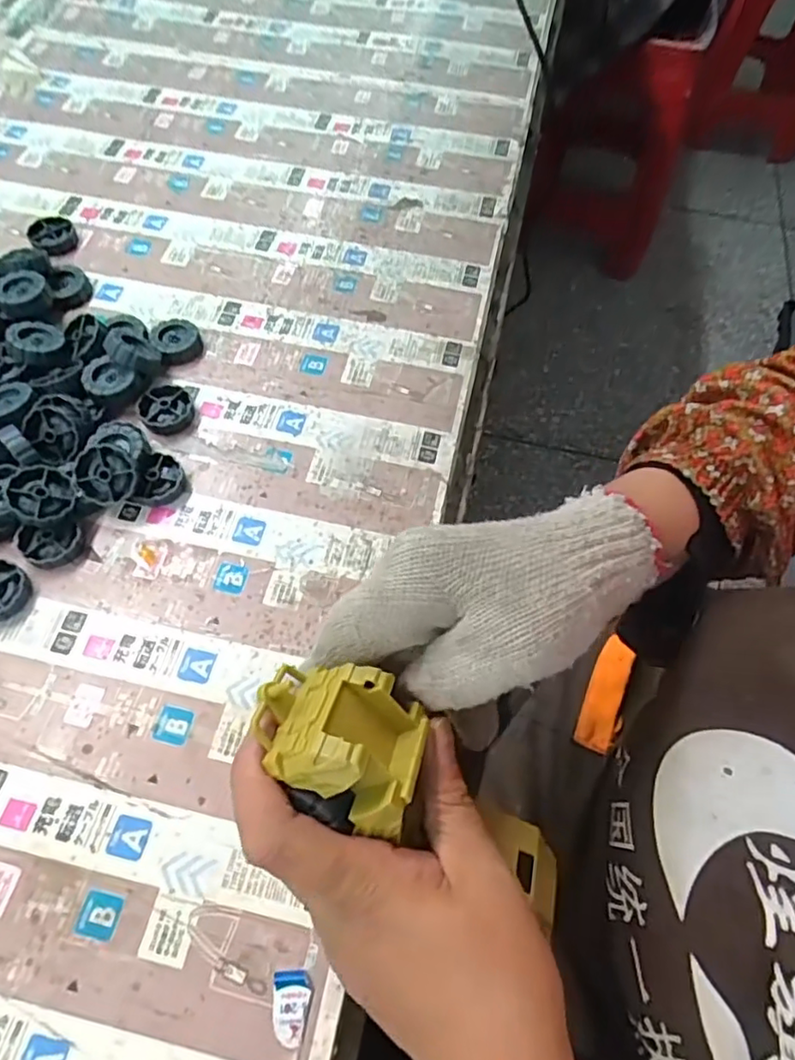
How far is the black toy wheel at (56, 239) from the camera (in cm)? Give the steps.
Edge pixels: (27, 237), (78, 237)
Actual span ≈ 4.5 cm
Apparent span = 78 − 27 = 51 px
Focal length ≈ 610 px
Depth = focal length × actual span ÷ apparent span = 610 × 4.5 ÷ 51 = 53.8 cm
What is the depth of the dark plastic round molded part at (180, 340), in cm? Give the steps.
Edge pixels: (150, 341), (203, 341)
Actual span ≈ 4.2 cm
Apparent span = 203 − 150 = 53 px
Depth = focal length × actual span ÷ apparent span = 610 × 4.2 ÷ 53 = 48.3 cm
